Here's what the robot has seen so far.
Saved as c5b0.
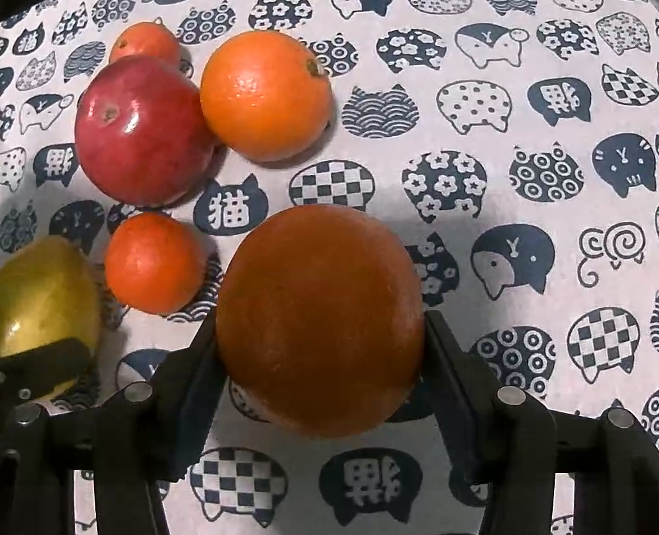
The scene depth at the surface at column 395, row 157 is 19 cm.
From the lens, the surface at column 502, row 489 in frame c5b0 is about 5 cm away.
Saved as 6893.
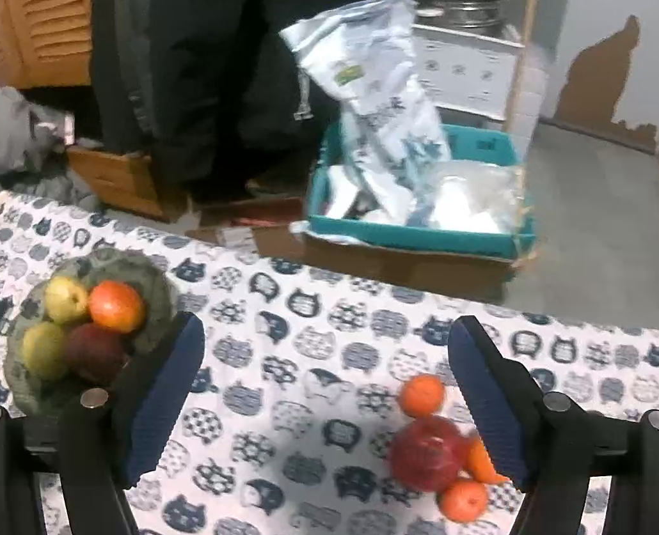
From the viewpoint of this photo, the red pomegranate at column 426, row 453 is 30 cm away.
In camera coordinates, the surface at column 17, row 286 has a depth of 46 cm.
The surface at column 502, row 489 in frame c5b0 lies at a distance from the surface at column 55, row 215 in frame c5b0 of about 25 cm.
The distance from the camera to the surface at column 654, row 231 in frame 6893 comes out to 103 cm.
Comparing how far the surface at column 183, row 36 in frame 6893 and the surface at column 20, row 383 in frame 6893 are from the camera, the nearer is the surface at column 20, row 383 in frame 6893.
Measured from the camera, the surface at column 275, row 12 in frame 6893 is 51 cm away.
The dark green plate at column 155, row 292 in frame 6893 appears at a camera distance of 45 cm.
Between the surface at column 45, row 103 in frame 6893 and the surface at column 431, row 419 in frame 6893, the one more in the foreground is the surface at column 431, row 419 in frame 6893.
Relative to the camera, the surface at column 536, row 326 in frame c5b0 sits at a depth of 16 cm.
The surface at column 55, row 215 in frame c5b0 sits 20 cm from the camera.
